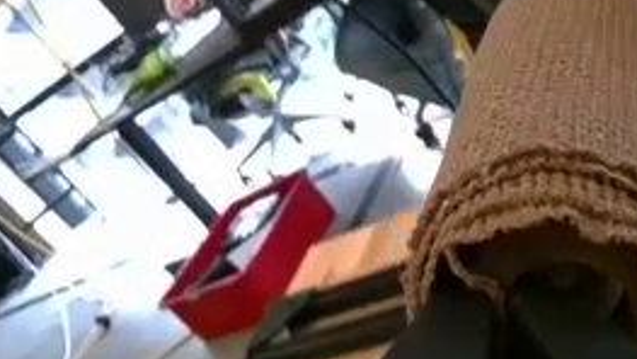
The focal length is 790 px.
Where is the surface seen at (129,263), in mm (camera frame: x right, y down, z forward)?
(-915, 410, 3993)

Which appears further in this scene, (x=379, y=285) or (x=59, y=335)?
(x=59, y=335)

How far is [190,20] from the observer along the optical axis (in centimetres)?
275.0

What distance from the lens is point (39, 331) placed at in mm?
4102

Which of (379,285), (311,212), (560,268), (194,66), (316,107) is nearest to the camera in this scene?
(560,268)

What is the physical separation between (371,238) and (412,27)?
1.777 meters

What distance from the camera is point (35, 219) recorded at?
14.856 feet

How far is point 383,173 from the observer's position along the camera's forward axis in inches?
112.50

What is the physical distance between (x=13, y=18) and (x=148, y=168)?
167.7cm

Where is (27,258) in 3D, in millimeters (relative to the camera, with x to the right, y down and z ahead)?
(-1578, 431, 4502)

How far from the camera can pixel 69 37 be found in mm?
4074

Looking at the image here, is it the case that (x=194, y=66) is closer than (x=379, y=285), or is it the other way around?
(x=379, y=285)

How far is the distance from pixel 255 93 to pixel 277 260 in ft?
3.372

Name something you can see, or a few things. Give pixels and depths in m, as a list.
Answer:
- small roll [567,217]: 0.093 m

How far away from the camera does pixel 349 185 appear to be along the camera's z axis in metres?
2.976

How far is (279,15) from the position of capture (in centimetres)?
197.4

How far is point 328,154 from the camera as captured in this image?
11.141ft
